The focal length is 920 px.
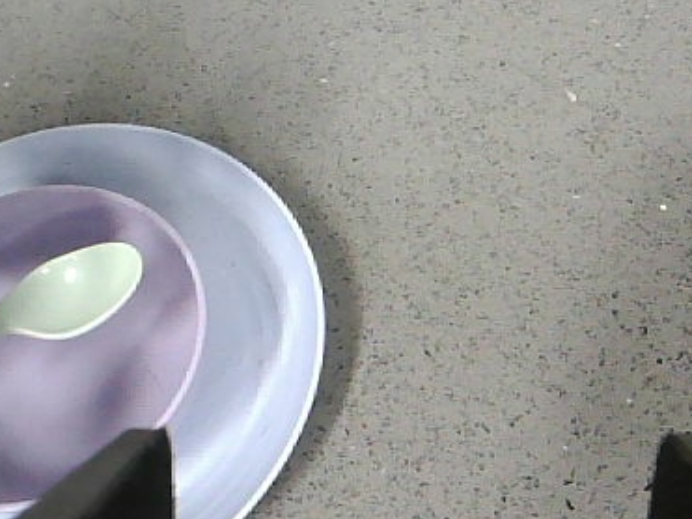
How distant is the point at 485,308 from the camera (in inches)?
16.48

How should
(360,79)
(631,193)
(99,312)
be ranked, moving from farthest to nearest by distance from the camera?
(360,79) > (631,193) > (99,312)

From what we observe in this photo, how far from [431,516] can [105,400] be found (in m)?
0.146

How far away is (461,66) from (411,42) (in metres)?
0.032

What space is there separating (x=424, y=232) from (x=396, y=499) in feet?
0.421

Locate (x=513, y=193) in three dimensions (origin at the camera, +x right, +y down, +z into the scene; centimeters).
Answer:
(8.2, -3.3, 44.7)

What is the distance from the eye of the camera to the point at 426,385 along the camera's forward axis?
404 mm

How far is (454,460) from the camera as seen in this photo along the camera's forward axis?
0.387 m

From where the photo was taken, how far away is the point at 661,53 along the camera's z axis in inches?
18.81

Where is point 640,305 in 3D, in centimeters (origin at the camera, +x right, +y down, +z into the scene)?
(13.3, 2.1, 41.0)

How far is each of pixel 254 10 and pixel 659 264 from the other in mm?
263

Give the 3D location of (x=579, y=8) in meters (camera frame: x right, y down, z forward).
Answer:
(0.127, -0.137, 0.499)

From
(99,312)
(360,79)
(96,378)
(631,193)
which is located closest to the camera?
(99,312)

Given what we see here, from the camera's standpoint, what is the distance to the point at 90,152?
17.96 inches

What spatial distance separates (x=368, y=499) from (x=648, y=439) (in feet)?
0.393

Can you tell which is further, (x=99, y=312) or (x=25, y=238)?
(x=25, y=238)

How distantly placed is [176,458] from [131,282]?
0.076m

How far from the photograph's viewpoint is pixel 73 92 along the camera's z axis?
1.667ft

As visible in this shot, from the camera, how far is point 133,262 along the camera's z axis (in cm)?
38.8

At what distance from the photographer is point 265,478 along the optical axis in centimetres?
36.4

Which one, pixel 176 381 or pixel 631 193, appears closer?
pixel 176 381

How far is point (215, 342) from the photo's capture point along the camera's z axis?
419 mm

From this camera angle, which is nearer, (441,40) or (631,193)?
(631,193)
